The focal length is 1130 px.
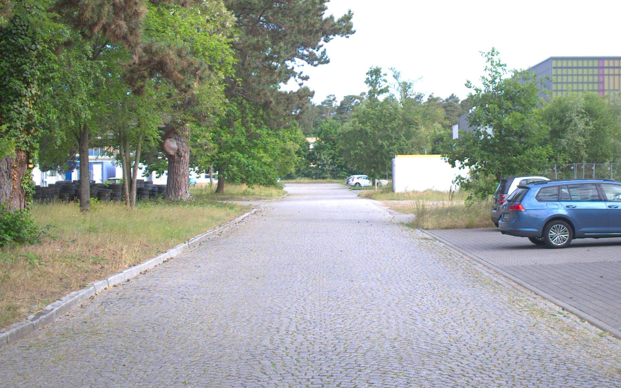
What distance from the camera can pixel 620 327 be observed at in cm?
1237

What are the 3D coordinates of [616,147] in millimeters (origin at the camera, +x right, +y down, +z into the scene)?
(19150, -2903, 70799)

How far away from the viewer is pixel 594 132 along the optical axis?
7157 centimetres

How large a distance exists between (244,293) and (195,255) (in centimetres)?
888

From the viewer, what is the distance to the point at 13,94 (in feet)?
62.4

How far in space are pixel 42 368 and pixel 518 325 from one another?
16.9 feet

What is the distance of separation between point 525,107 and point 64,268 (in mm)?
23332

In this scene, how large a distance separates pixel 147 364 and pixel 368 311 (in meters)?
4.13

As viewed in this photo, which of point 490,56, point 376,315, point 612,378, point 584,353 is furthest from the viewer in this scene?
point 490,56

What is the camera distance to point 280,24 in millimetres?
40178

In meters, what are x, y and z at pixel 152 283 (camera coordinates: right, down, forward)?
(-2.36, 1.33, 16.89)

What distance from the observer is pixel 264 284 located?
648 inches

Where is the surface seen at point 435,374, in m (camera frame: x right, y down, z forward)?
(0.98, 1.41, 8.89)

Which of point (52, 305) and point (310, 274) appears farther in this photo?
point (310, 274)

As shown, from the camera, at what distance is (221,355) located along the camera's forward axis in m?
9.83

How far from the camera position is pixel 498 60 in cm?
3591

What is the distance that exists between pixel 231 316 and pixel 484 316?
283cm

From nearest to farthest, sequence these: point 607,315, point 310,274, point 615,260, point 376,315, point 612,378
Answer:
point 612,378 → point 376,315 → point 607,315 → point 310,274 → point 615,260

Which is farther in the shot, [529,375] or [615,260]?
[615,260]

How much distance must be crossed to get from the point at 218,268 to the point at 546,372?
10.7m

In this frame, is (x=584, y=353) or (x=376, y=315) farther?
(x=376, y=315)

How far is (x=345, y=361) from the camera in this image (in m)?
9.36

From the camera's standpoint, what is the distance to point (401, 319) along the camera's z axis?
480 inches
